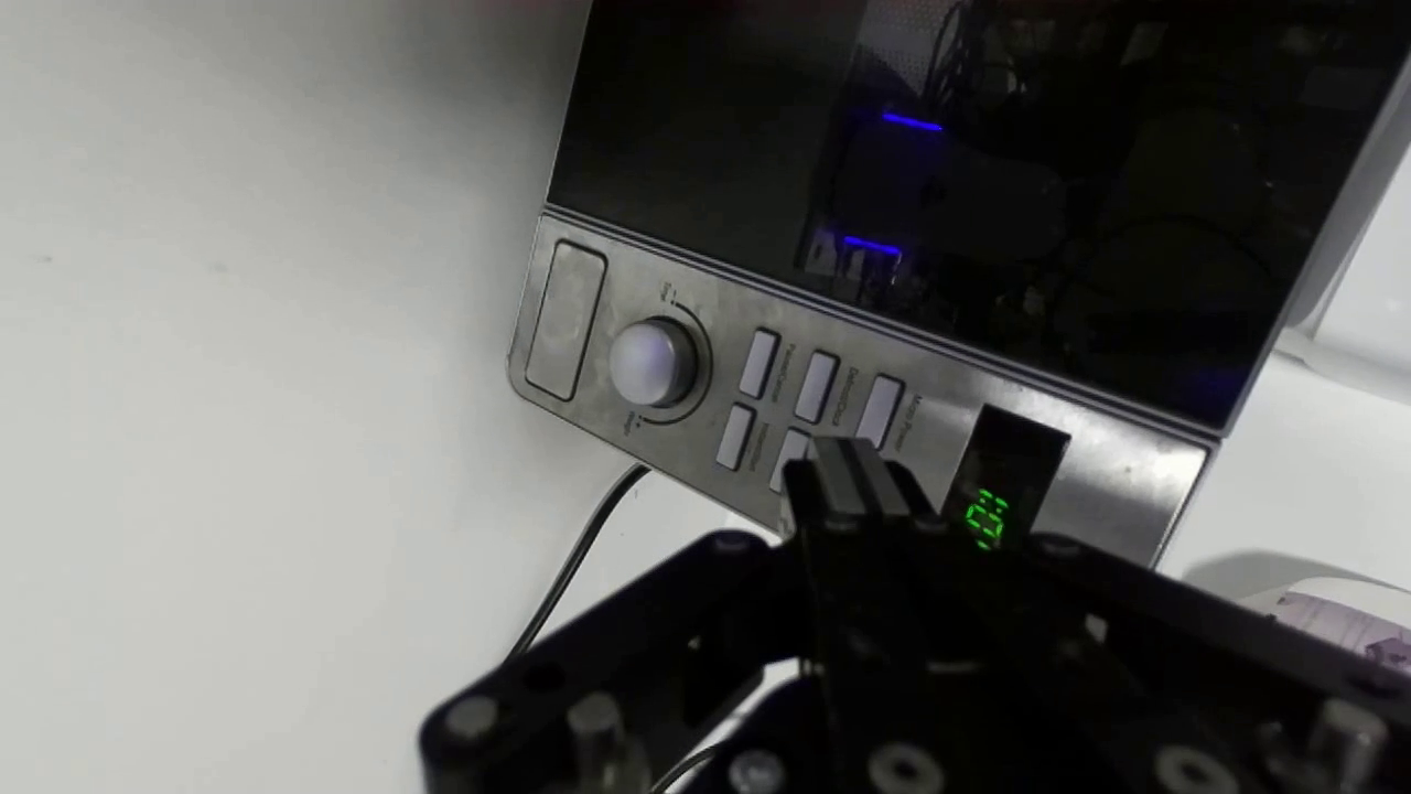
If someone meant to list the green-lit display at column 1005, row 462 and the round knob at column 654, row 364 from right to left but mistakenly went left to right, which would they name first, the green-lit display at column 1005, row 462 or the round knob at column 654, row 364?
The round knob

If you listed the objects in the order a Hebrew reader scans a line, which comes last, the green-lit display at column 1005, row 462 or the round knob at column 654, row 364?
The round knob

